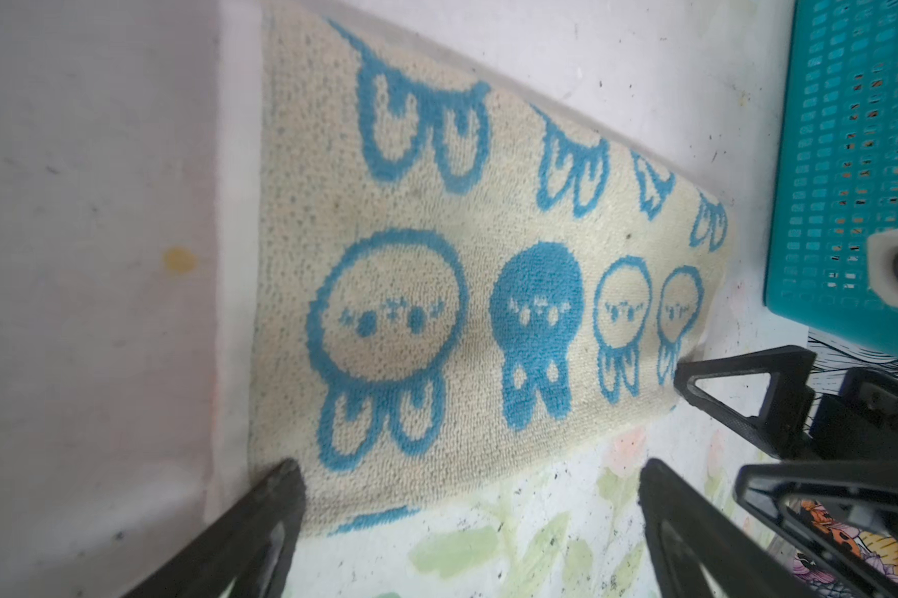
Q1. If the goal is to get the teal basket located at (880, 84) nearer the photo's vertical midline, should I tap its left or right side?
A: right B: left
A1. A

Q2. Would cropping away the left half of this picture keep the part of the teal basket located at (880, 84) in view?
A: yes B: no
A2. A

